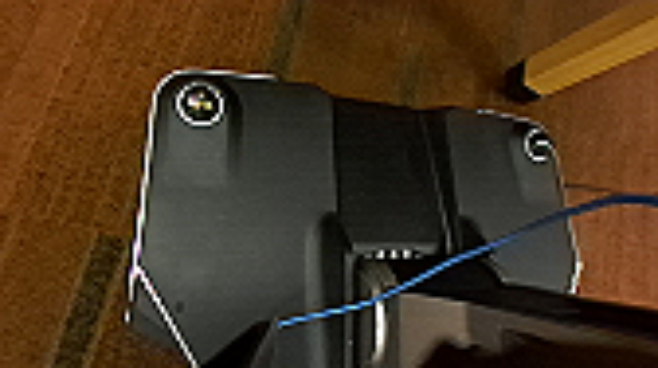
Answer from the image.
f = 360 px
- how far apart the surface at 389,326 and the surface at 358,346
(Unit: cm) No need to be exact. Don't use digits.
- Four centimetres
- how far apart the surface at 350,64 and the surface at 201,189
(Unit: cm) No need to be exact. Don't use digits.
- Fifty-six centimetres
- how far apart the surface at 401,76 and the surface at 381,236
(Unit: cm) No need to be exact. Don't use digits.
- Fifty-four centimetres
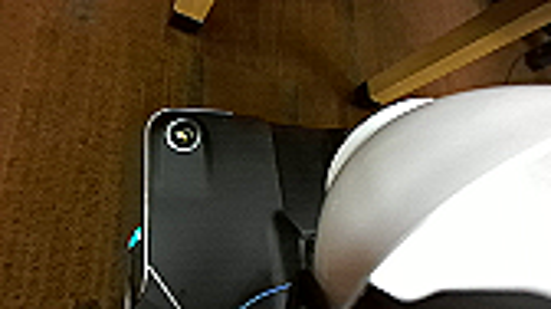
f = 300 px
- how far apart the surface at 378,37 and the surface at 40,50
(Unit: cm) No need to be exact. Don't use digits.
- One hundred twenty centimetres
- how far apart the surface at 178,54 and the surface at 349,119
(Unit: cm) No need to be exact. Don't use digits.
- Sixty-three centimetres
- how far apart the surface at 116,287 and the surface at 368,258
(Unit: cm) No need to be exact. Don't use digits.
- Sixty-nine centimetres
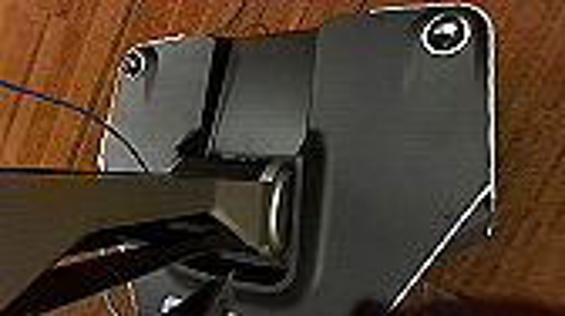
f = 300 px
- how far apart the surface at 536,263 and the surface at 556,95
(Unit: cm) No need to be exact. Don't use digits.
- Thirty-two centimetres
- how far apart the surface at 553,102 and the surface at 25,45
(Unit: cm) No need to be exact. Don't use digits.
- One hundred sixty-six centimetres
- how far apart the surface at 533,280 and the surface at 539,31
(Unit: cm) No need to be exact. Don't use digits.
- Forty-eight centimetres
